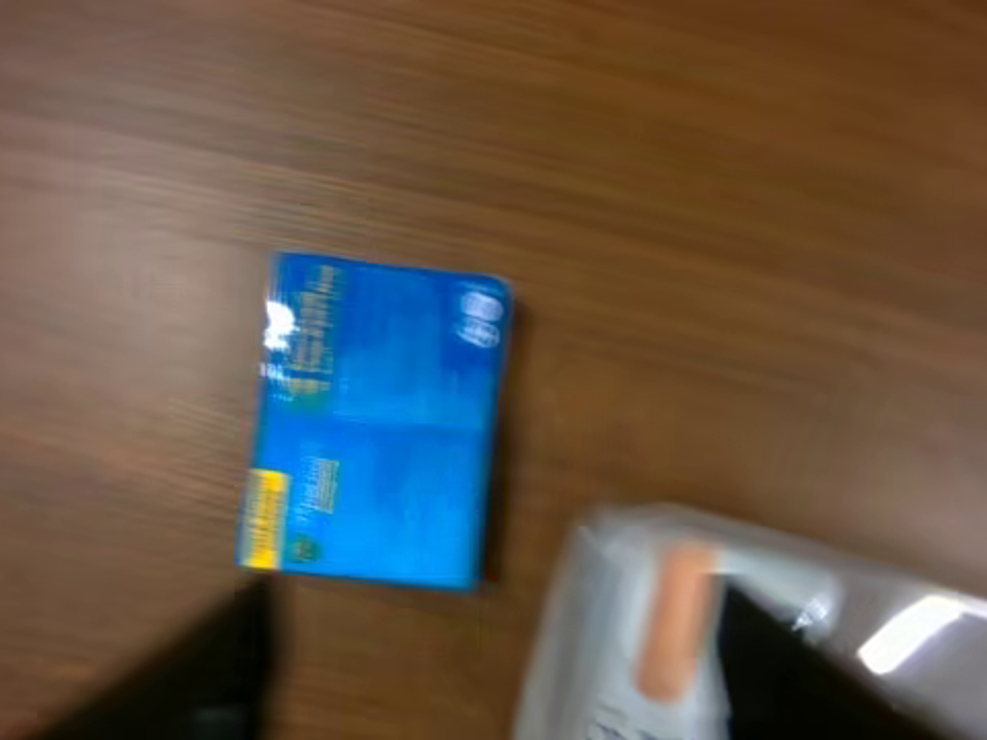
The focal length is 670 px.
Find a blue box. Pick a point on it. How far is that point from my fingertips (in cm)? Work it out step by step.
Where the fingertips would meet: pixel (494, 608), depth ≈ 9.5 cm
Blue box: pixel (385, 336), depth ≈ 23.5 cm
Ahead = object depth - fingertip depth = 23.5 - 9.5 = 14.0 cm
Right of the fingertips ≈ -4.0 cm
Down from the fingertips ≈ -4.6 cm
Total distance = √(ahead² + right² + down²) = √(14.0² + (-4.0)² + (-4.6)²) = 15.3 cm
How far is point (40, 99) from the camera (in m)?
0.27
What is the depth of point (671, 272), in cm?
27.6
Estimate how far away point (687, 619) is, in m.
0.22
